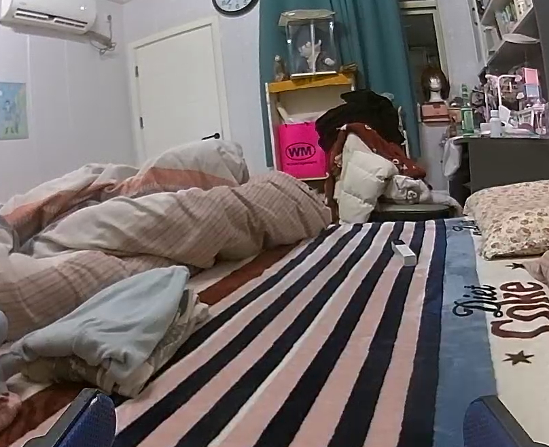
### Tell me the depth offset from point column 172, row 271 to point column 528, row 118. Measure in m. Round it.
Point column 528, row 118 sits 1.0 meters further back.

### Tell me the depth offset from point column 43, row 313 to point column 206, row 282. Measure in m. Round it.
Point column 206, row 282 sits 0.3 meters further back.

### Tell me the depth offset from point column 488, row 40 to point column 167, row 62. Measure in m. Round it.
Point column 167, row 62 sits 1.5 meters further back.

